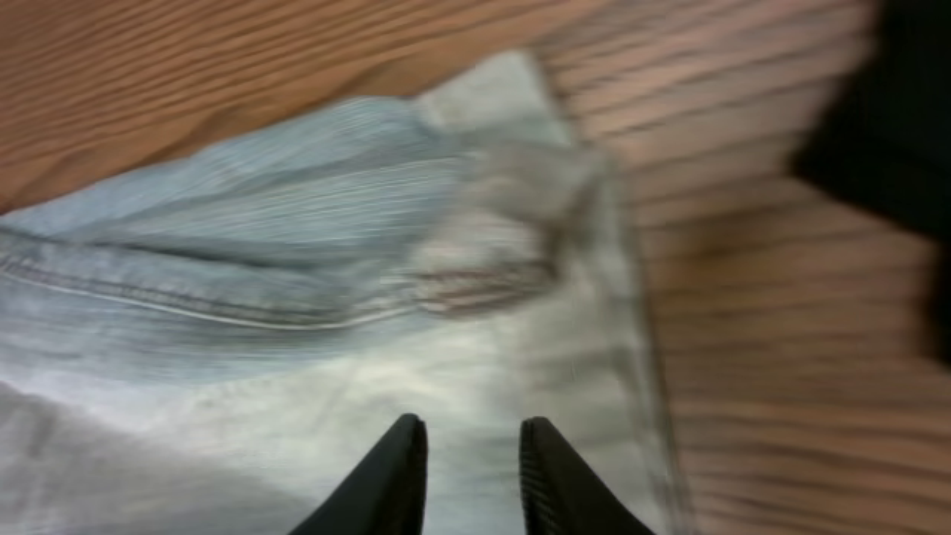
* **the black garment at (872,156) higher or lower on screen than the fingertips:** Higher.
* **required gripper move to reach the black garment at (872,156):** 10 cm right, 5 cm up, 4 cm forward.
